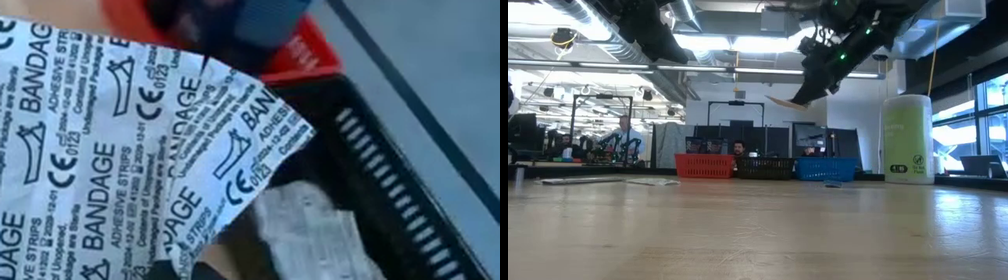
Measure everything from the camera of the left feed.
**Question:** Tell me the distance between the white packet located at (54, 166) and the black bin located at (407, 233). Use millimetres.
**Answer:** They're about 253 millimetres apart.

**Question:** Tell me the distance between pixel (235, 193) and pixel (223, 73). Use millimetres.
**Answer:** They're about 28 millimetres apart.

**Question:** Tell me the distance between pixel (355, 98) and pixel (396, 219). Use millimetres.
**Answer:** They're about 74 millimetres apart.

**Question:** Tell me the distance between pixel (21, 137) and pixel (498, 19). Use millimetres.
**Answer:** They're about 2556 millimetres apart.

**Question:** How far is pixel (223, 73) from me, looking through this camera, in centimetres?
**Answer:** The camera is 12.7 centimetres from pixel (223, 73).

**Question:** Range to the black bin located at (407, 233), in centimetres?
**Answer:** Depth: 32.3 centimetres.

